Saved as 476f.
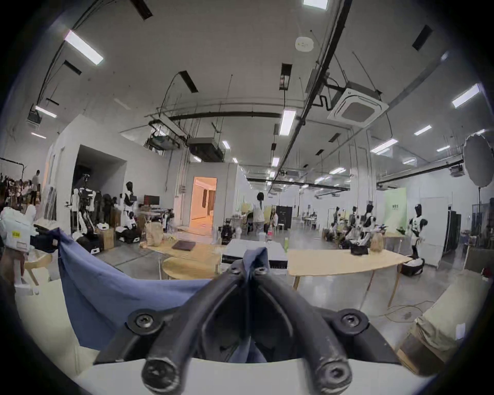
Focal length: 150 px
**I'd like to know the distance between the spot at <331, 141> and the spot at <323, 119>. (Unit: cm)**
204 cm

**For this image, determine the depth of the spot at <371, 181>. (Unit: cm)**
468 cm

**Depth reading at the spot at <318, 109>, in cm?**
457 cm

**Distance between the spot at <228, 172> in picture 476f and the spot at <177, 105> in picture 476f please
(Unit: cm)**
376 cm

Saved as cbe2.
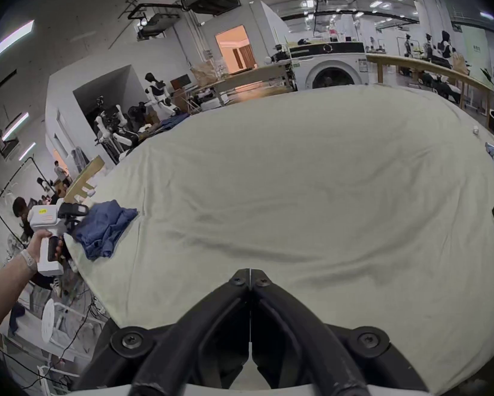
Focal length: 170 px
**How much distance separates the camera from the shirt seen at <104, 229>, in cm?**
31 cm

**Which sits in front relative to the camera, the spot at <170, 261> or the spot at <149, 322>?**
the spot at <149, 322>

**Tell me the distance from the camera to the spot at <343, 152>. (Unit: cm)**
30 cm

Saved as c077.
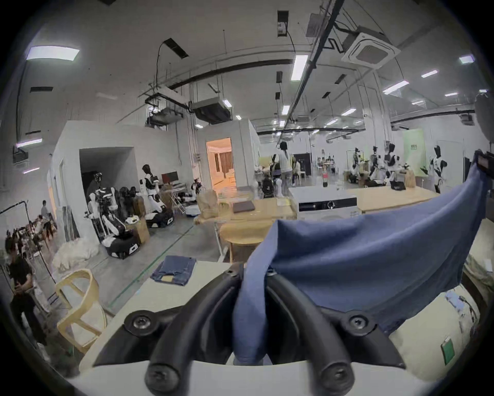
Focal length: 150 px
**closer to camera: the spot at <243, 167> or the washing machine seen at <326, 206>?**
the washing machine seen at <326, 206>

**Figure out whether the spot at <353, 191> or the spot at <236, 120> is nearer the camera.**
the spot at <353, 191>

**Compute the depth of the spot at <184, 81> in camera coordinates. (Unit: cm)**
274 cm

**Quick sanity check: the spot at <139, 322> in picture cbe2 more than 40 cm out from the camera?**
no

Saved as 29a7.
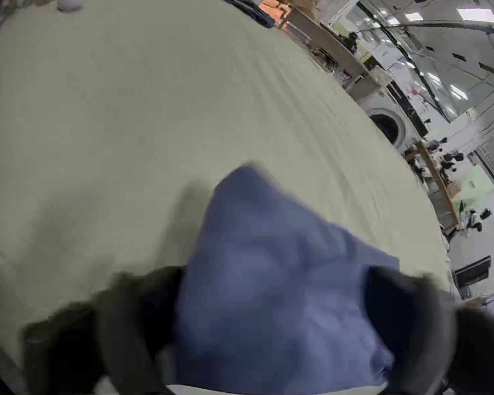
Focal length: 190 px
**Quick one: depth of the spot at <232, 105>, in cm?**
18 cm

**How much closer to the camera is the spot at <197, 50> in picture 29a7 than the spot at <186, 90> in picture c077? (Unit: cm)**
420 cm

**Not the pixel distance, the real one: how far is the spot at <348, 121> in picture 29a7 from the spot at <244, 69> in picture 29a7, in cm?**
32 cm

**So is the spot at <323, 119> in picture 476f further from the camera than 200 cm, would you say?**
yes

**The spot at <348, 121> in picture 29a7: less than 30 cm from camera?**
no

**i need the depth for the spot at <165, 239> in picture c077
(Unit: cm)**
249 cm

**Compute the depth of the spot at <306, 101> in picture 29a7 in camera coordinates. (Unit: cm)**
30 cm

